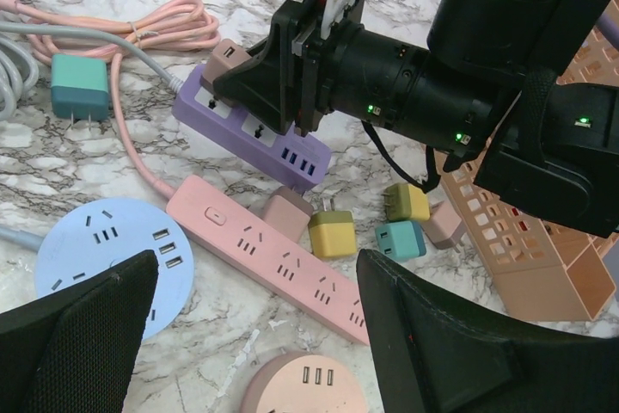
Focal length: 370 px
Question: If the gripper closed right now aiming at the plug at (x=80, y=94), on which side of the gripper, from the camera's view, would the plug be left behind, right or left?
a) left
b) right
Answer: a

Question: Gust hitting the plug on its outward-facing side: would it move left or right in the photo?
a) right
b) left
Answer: a

